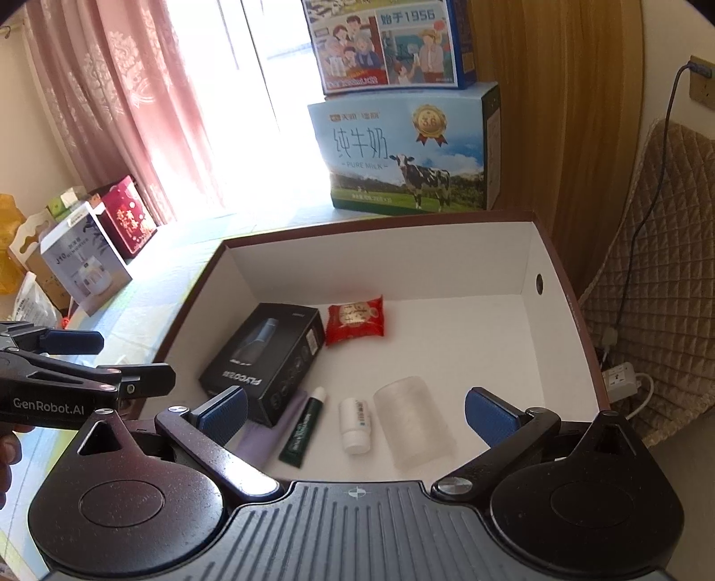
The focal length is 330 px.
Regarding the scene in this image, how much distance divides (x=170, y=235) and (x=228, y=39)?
118.7cm

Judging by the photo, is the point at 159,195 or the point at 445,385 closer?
the point at 445,385

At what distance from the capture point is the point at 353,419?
28.4cm

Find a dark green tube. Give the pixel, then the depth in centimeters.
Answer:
(304,431), 30.0 centimeters

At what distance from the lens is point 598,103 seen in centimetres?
42.5

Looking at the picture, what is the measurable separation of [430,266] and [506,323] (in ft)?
0.350

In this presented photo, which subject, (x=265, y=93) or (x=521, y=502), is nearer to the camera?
(x=521, y=502)

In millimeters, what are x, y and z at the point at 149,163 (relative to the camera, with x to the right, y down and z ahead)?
(-1064, -751, 1364)

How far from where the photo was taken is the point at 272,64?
4.117ft

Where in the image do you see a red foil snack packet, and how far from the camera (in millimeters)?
[355,320], 361 millimeters

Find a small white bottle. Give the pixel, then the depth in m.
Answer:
[355, 424], 0.281 m

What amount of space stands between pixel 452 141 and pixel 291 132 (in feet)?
4.597

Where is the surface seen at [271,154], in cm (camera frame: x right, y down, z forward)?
(-44.5, -80.8, 157.2)

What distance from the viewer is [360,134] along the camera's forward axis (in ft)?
1.472

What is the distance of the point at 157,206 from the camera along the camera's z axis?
151.6 cm

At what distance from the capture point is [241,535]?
43 millimetres

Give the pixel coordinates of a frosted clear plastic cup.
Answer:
(413, 426)

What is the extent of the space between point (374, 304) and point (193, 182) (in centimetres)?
157.1

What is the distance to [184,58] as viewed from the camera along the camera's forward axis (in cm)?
98.9

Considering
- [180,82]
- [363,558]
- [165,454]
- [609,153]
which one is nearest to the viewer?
[363,558]

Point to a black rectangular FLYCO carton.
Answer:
(264, 357)

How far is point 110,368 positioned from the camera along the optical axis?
13.5 centimetres
